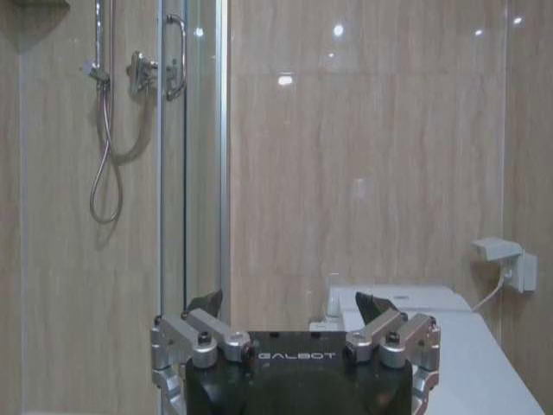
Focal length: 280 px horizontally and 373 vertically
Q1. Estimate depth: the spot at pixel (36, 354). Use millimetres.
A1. 1129

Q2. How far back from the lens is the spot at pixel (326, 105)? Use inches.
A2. 43.1

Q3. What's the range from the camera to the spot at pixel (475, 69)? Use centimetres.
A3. 105.2

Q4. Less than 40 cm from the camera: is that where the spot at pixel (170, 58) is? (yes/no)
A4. no

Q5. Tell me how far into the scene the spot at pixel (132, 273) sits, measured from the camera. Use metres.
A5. 1.121

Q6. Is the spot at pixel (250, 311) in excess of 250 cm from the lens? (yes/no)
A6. no

